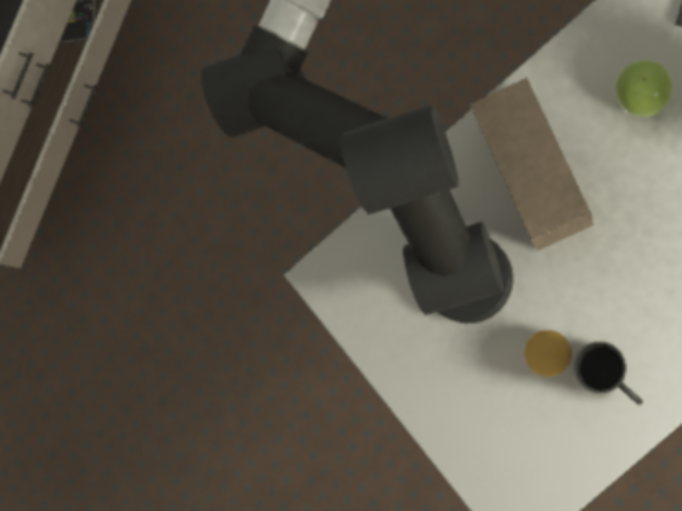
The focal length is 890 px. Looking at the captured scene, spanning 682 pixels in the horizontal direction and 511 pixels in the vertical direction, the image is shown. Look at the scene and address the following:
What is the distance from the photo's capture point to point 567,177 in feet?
3.700

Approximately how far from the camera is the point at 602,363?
1.163 meters

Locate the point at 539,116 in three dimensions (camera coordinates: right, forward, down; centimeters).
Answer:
(26.4, 115.1, -18.5)

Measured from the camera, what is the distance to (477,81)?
2.264 meters

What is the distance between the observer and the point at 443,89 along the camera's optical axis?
90.12 inches

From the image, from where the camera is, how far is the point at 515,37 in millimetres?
2249

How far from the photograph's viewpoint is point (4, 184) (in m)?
2.430

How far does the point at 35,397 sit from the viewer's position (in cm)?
251.9

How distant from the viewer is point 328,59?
2403mm

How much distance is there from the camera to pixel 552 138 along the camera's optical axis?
114.2cm
